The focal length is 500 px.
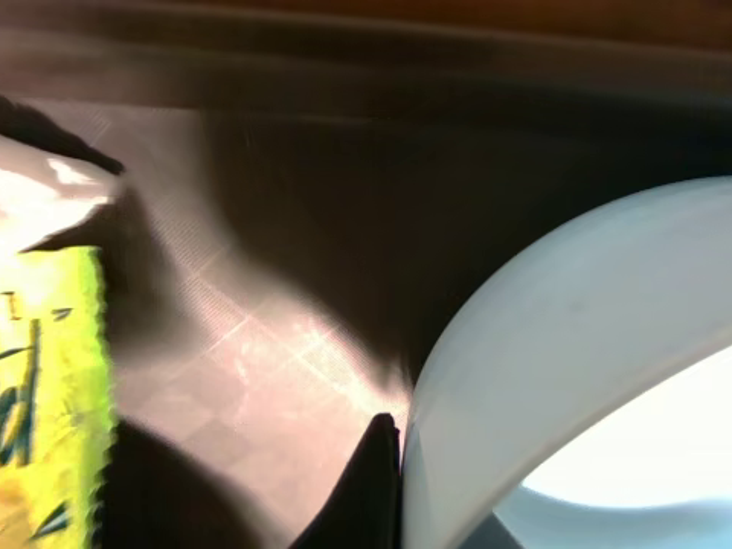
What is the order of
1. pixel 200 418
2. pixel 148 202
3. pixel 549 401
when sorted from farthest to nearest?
pixel 200 418
pixel 148 202
pixel 549 401

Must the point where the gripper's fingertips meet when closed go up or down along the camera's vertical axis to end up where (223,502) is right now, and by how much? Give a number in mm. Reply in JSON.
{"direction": "down", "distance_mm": 22}

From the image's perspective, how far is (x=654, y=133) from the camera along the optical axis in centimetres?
7.7

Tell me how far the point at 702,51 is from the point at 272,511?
131 mm

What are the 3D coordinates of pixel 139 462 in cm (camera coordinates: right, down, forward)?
(-5.2, 4.4, 11.7)

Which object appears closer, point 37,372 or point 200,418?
point 37,372

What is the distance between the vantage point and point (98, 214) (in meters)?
0.085

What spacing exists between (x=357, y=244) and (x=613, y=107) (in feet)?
0.154

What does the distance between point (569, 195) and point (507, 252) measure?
0.047 feet

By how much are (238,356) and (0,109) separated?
5.6cm

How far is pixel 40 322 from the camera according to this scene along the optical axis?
0.086 metres

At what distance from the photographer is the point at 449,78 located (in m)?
0.073

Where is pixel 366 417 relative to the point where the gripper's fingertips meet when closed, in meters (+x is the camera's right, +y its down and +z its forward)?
(-0.004, -0.003, 0.014)

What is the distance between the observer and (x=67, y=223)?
7.8 centimetres

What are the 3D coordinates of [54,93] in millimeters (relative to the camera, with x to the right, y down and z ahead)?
(-46, -27, 75)

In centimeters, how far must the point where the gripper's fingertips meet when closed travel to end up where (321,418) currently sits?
2.0

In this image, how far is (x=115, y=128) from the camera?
78 mm

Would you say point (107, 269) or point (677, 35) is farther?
point (107, 269)

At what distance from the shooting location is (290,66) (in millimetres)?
73

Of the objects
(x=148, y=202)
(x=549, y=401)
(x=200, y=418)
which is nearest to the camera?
(x=549, y=401)

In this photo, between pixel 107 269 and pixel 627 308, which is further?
pixel 107 269

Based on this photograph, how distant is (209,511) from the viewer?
0.126m

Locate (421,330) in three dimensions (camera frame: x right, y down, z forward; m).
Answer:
(0.011, 0.011, 0.097)

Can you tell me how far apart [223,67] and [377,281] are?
43mm

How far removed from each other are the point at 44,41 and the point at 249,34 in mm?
29

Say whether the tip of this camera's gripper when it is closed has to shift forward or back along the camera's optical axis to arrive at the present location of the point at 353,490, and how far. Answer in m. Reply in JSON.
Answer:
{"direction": "back", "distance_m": 0.031}

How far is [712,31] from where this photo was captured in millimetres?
69
